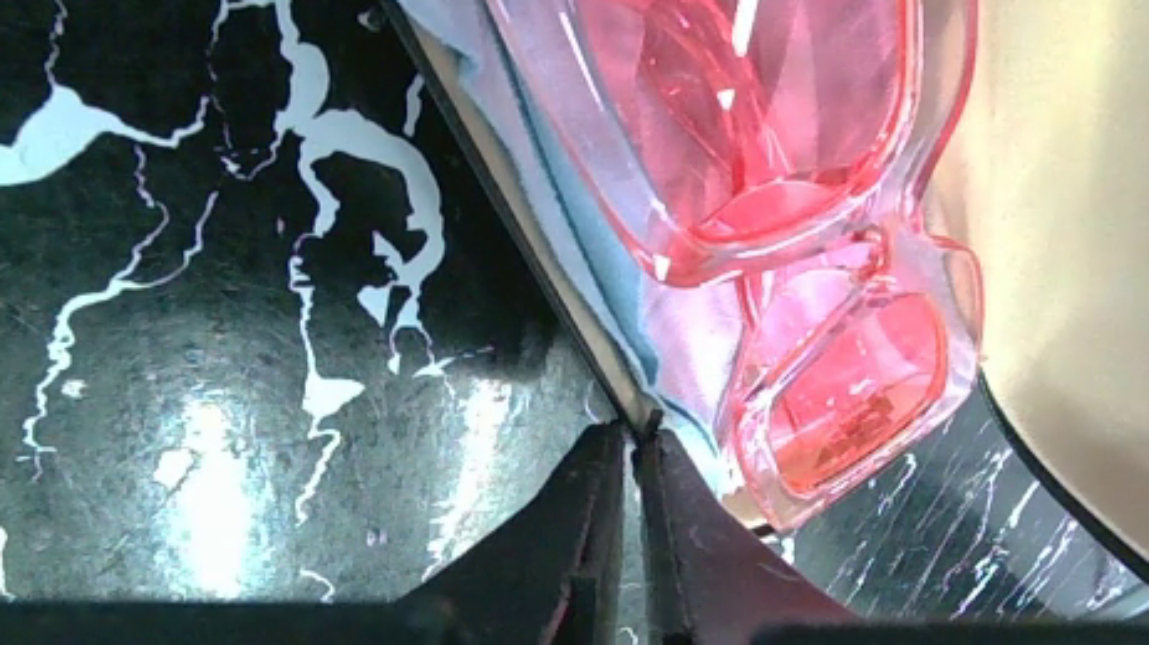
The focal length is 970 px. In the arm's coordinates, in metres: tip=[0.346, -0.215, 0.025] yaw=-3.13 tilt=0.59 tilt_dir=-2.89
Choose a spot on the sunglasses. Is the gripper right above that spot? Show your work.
Sunglasses: at (750, 88)
Where the gripper would land: (628, 444)
Gap right in the image ≈ 0.016 m
Gap up in the image ≈ 0.058 m
Image right, in the arm's axes = (cos(yaw), sin(yaw)) = (cos(-3.13), sin(-3.13)) = (-1.000, -0.012)
Image up, in the arm's axes = (-sin(yaw), cos(yaw)) = (0.012, -1.000)
Move = gap right × image right + gap up × image up = 0.016 × (-1.000, -0.012) + 0.058 × (0.012, -1.000) = (-0.015, -0.058) m
New position = tip + move = (0.346, -0.215) + (-0.015, -0.058) = (0.331, -0.273) m
Length of the move = √((-0.015)² + (-0.058)²) = 0.060 m
Lined up (within 0.02 m)? 0.060 ≥ 0.02, so no
